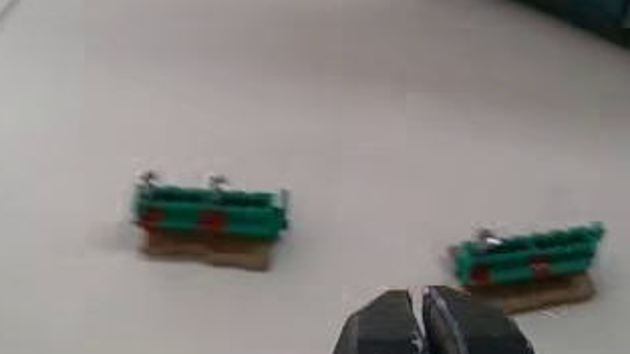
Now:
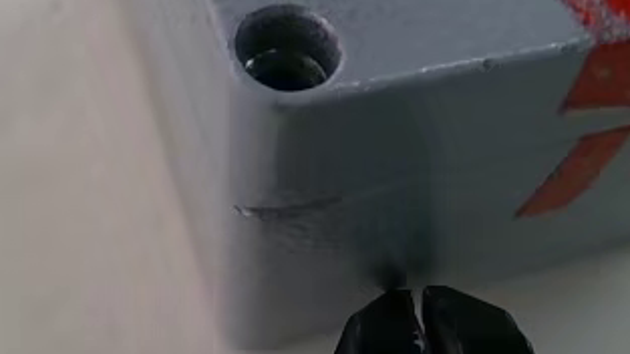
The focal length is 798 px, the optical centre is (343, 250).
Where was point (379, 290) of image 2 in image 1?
on the gripper
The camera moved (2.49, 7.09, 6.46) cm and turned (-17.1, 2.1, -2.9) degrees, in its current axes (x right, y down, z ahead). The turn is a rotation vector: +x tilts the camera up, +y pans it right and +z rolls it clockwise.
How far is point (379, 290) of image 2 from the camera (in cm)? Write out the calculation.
In image 1: it moves with the camera, so can't triangulate
Depth ≈ 9.5 cm
